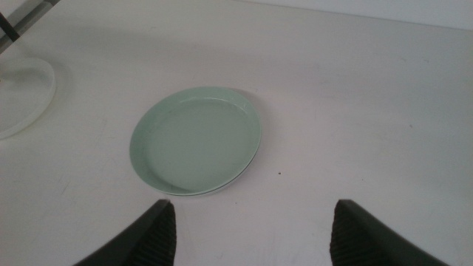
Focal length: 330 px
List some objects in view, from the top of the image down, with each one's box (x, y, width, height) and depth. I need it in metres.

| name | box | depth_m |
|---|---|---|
| clear plastic lid | [0, 58, 56, 81] | 0.597 |
| green plate | [130, 87, 131, 108] | 0.485 |

